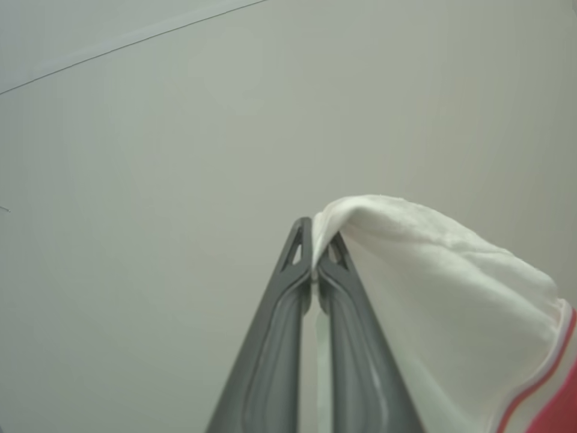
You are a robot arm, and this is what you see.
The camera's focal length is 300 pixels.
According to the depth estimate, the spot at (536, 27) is 18.9 in from the camera.
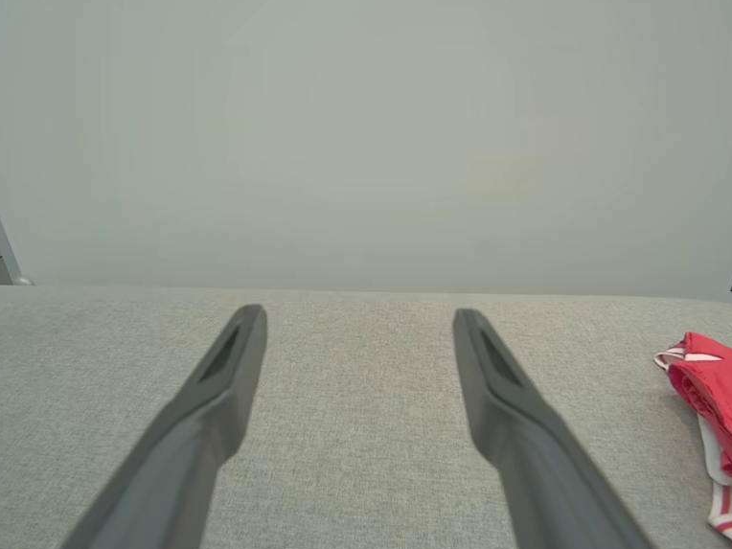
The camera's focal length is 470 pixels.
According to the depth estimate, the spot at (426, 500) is 9.9 in from the camera.
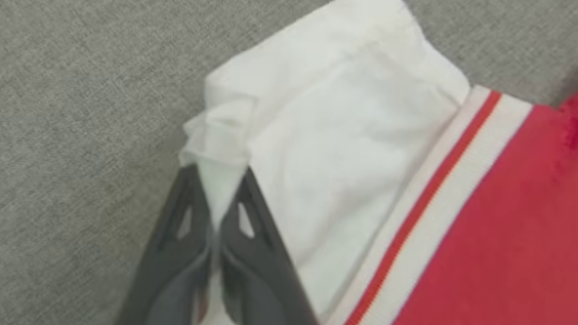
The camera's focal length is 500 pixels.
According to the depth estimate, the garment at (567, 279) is 6.9 in from the camera.
